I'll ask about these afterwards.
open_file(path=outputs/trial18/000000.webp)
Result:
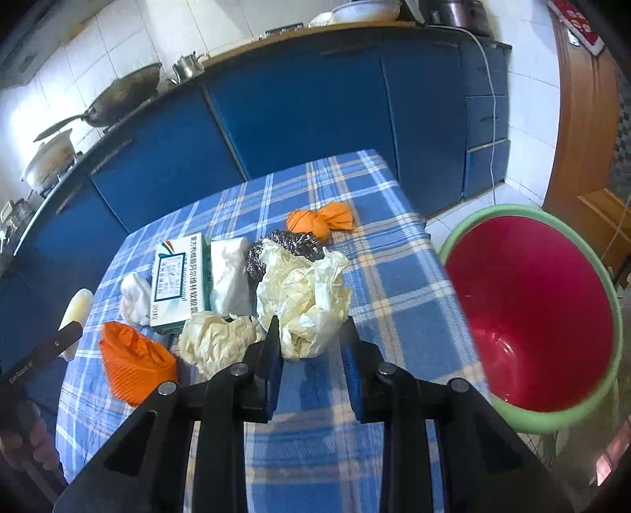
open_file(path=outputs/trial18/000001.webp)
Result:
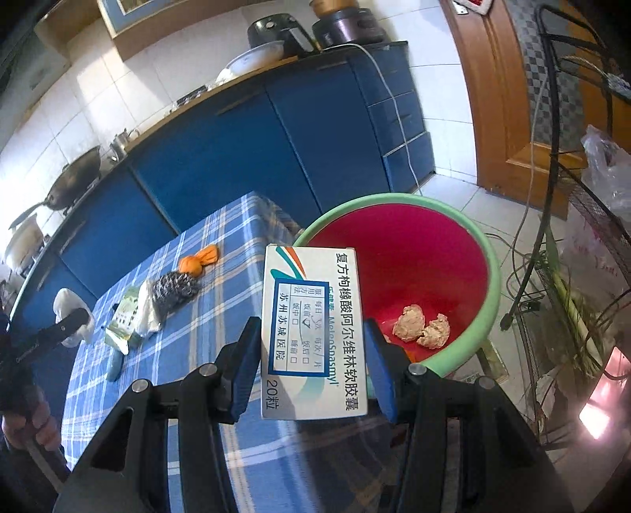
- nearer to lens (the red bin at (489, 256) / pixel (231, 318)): the red bin at (489, 256)
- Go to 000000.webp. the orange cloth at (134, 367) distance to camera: 14 cm
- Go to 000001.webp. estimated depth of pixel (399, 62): 80 cm
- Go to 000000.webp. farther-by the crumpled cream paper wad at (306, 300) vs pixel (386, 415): 5 cm
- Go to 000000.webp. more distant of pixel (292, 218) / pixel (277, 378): pixel (292, 218)
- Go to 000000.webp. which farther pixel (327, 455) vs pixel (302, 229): pixel (302, 229)
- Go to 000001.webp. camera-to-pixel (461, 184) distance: 108 cm
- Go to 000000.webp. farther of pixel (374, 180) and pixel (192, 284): pixel (374, 180)
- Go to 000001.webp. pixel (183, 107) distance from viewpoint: 49 cm
